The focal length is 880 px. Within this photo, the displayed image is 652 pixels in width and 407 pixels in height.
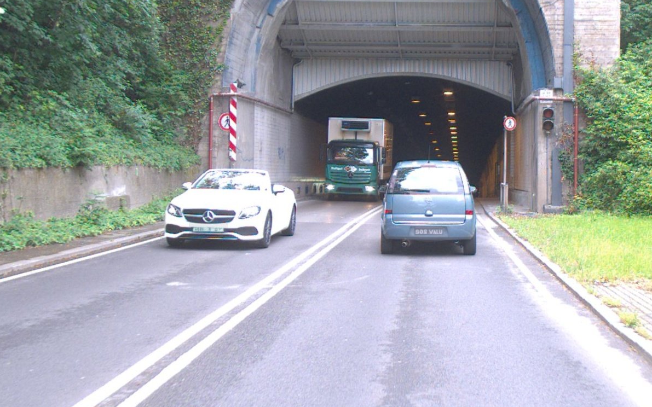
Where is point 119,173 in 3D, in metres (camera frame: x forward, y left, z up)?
(22.26, 5.06, 0.73)

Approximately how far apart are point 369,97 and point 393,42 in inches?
353

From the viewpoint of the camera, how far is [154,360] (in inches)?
280

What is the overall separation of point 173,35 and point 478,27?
467 inches

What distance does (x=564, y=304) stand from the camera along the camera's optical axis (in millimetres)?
9821

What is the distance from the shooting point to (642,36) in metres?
30.8

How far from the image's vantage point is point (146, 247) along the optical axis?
16329 millimetres

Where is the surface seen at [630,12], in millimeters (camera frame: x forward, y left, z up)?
(31202, -11094, 6634)

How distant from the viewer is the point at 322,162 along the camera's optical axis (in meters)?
48.0

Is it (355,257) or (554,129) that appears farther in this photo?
(554,129)

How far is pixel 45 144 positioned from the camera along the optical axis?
60.1ft

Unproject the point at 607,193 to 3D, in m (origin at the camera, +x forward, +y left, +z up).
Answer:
(26.05, -8.49, 0.28)

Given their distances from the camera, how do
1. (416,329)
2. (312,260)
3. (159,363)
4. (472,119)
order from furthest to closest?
(472,119), (312,260), (416,329), (159,363)

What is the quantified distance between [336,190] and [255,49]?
8.30 m

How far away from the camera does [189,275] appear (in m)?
12.5

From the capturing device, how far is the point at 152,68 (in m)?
29.9

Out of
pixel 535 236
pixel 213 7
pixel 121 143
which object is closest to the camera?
pixel 535 236

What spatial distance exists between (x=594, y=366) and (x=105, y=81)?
21.9 metres

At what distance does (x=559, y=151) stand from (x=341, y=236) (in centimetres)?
1110

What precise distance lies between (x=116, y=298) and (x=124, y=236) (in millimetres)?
7698

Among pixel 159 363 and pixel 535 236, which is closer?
pixel 159 363

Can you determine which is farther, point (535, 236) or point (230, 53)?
point (230, 53)

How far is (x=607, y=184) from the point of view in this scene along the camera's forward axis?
2623 cm
